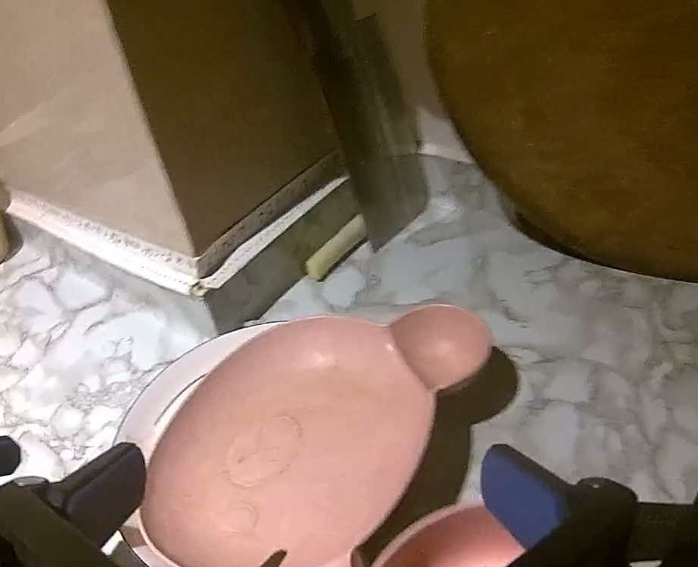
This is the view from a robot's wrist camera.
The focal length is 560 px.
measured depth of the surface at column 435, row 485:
0.333 metres
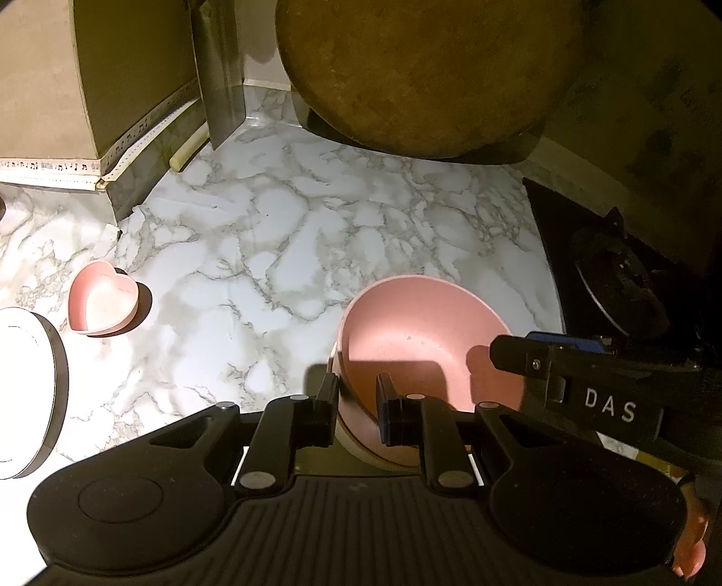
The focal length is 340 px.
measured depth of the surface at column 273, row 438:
0.075 metres
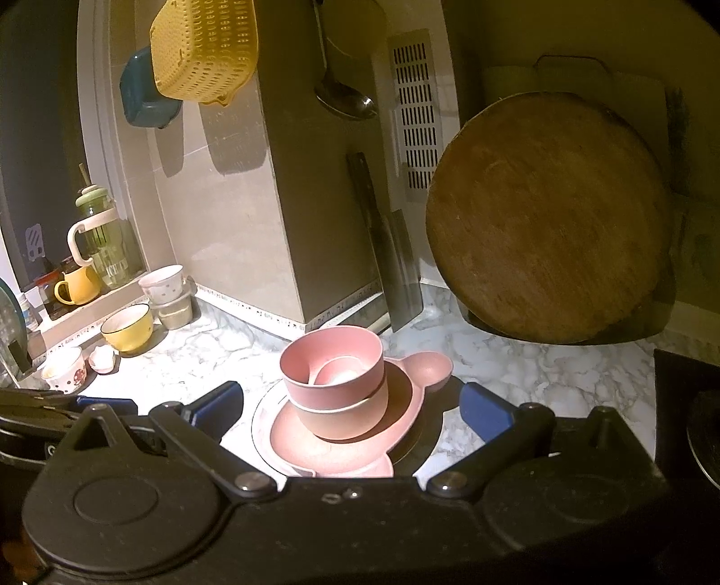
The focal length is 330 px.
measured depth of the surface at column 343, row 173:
0.481 metres
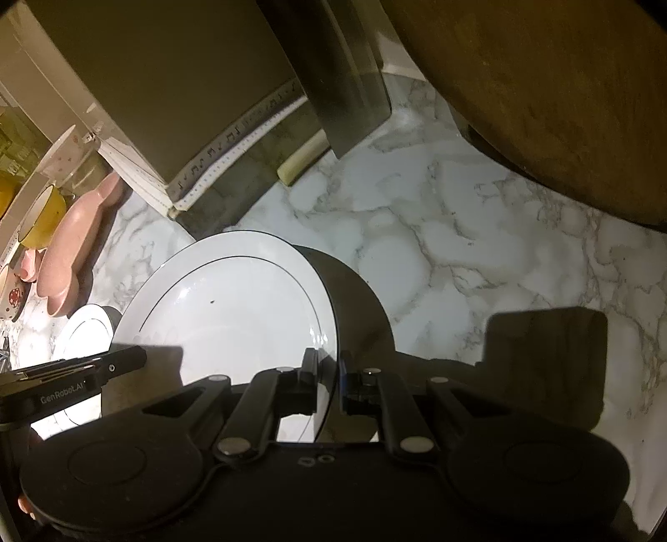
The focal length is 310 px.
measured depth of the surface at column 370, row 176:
0.280 metres
